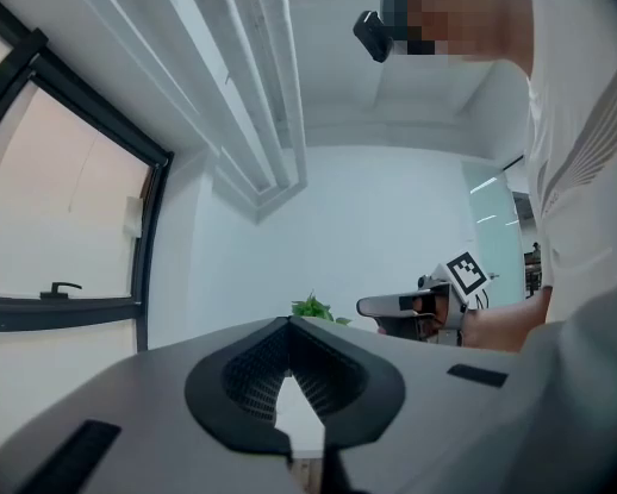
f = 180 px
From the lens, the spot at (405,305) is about 23 centimeters away.
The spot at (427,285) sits 27 centimeters from the camera.
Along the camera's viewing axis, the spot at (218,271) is 105 centimeters out.
